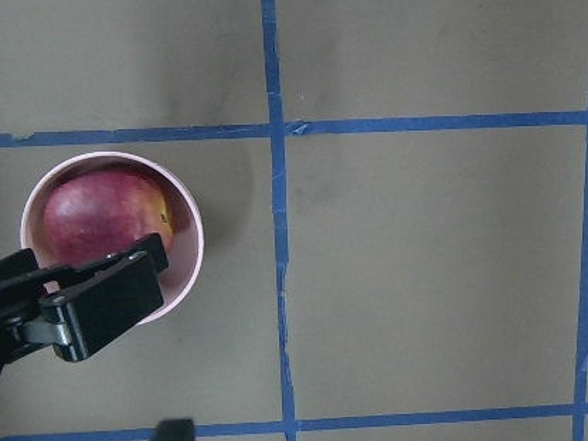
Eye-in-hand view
**Question:** Depth to the point at x=403, y=43, please. I need it in inches. Digits only.
**Answer:** 18.2

**Question:** Length of the straight line joining the point at x=262, y=104 and the point at x=578, y=134? I need it in inches. Digits only.
**Answer:** 9.3

**Question:** From where this photo was taken, how far away is the point at x=30, y=3? I need it in inches. Digits only.
**Answer:** 18.2

